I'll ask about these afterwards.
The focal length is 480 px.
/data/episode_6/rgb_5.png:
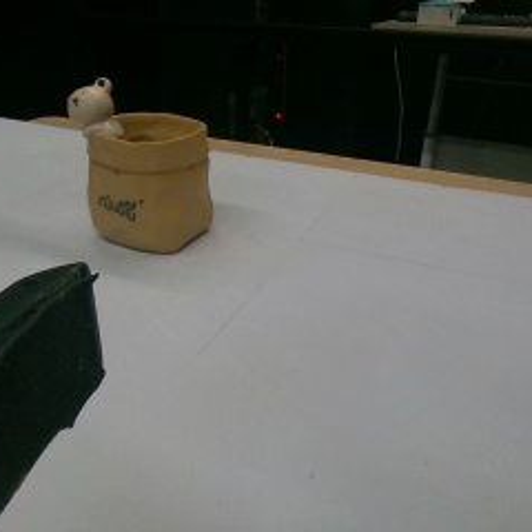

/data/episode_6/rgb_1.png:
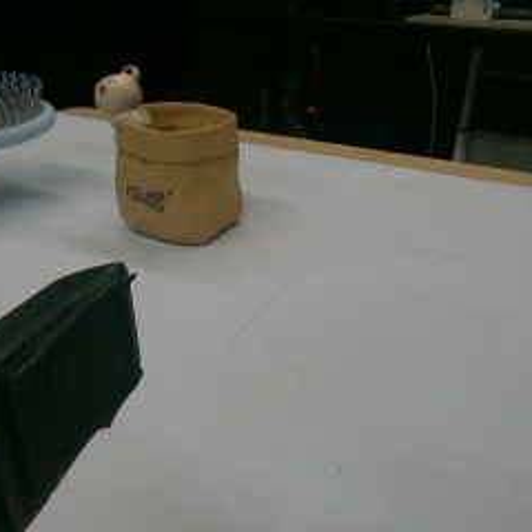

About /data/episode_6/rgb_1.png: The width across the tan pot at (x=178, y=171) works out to 78 mm.
